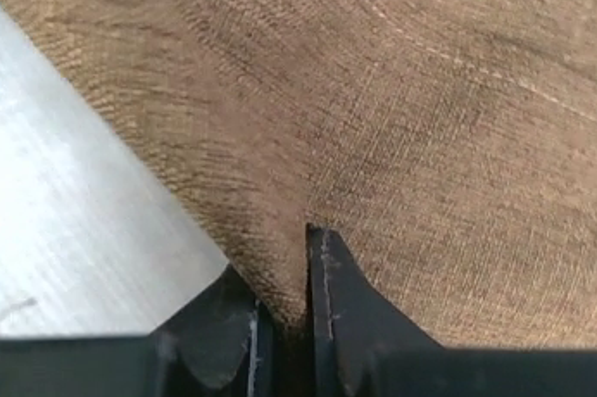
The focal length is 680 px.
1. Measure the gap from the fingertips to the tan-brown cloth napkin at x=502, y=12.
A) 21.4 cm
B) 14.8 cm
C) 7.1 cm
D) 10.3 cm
C)
